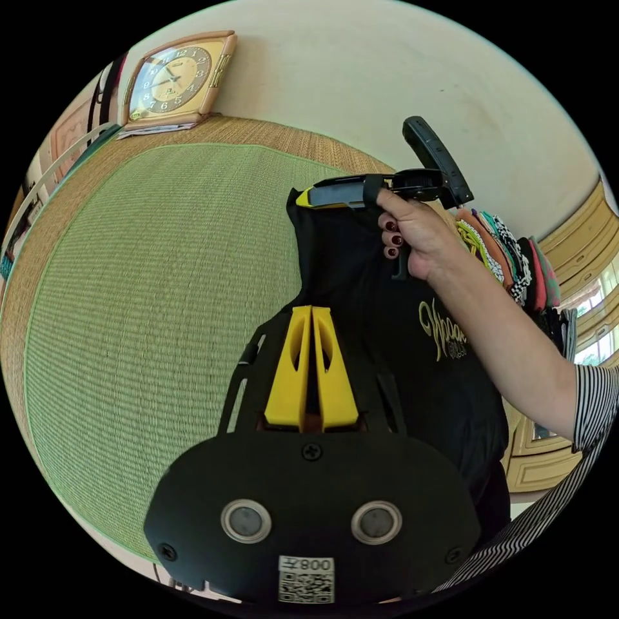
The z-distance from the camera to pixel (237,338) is 16 cm.
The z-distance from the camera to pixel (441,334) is 25 cm.
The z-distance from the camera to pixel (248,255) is 19 cm.
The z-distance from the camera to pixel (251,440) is 5 cm.
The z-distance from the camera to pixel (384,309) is 22 cm.
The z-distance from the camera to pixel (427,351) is 23 cm.
